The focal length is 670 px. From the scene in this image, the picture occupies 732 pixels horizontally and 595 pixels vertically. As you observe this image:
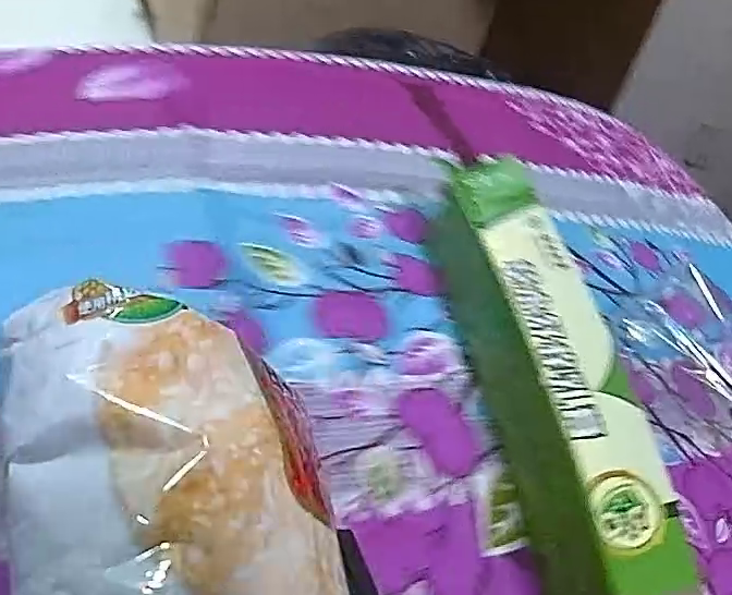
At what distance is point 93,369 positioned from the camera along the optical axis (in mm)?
100

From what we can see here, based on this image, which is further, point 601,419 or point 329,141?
point 329,141

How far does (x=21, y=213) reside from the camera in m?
0.194

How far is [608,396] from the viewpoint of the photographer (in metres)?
0.182

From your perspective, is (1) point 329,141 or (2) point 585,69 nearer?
(1) point 329,141

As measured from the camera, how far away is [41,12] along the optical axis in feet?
5.004

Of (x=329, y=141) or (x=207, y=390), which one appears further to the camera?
(x=329, y=141)

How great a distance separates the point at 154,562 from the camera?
0.079 metres

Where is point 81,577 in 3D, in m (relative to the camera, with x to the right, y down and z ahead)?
(-0.037, 0.037, 0.077)

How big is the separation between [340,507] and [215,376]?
68 millimetres

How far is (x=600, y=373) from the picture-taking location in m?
0.188

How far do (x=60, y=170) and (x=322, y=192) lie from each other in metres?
0.096

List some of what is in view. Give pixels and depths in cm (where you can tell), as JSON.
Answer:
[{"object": "crumpled clear wrapper", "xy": [690, 341]}, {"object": "snack bag", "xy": [178, 515], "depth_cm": 8.5}, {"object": "long green carton", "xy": [559, 396], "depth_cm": 17.5}]

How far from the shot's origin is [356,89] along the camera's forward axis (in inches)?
12.86

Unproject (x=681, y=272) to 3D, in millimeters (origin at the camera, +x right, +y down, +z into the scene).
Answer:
(161, -17, 313)

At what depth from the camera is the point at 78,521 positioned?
0.083 m

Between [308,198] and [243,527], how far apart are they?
6.75 inches

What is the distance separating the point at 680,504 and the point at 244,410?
0.169m
